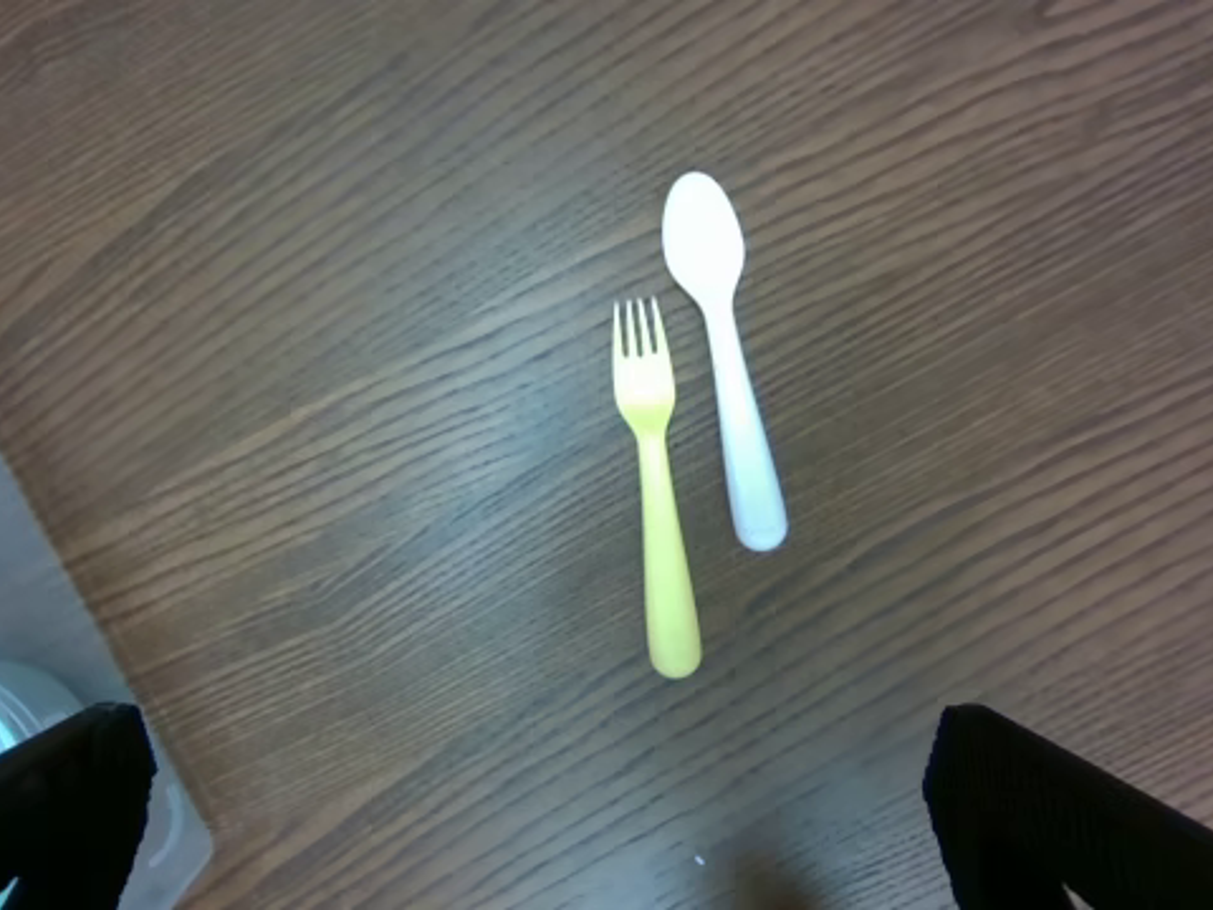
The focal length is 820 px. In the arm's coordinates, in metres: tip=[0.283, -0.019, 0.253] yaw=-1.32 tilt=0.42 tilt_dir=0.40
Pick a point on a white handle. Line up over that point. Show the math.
White handle: pixel (749, 463)
Where the gripper would land: (570, 526)
Error right in the picture ≈ 0.075 m
Error up in the picture ≈ 0.028 m
Picture right, in the arm's axes = (cos(yaw), sin(yaw)) = (cos(-1.32), sin(-1.32)) = (0.248, -0.969)
Picture up, in the arm's axes = (-sin(yaw), cos(yaw)) = (0.969, 0.248)
Move = error right × picture right + error up × picture up = 0.075 × (0.248, -0.969) + 0.028 × (0.969, 0.248) = (0.046, -0.066) m
New position = tip + move = (0.283, -0.019) + (0.046, -0.066) = (0.329, -0.085) m
Distance to move = √(0.046² + (-0.066)²) = 0.080 m
Lined up to begin with (within 0.02 m)? 0.080 ≥ 0.02, so no
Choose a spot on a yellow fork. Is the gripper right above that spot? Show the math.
Yellow fork: pixel (643, 367)
Where the gripper would land: (570, 526)
Error right in the picture ≈ 0.031 m
Error up in the picture ≈ 0.069 m
Picture right, in the arm's axes = (cos(yaw), sin(yaw)) = (cos(-1.32), sin(-1.32)) = (0.248, -0.969)
Picture up, in the arm's axes = (-sin(yaw), cos(yaw)) = (0.969, 0.248)
Move = error right × picture right + error up × picture up = 0.031 × (0.248, -0.969) + 0.069 × (0.969, 0.248) = (0.075, -0.013) m
New position = tip + move = (0.283, -0.019) + (0.075, -0.013) = (0.358, -0.032) m
Distance to move = √(0.075² + (-0.013)²) = 0.076 m
Lined up (within 0.02 m)? 0.076 ≥ 0.02, so no
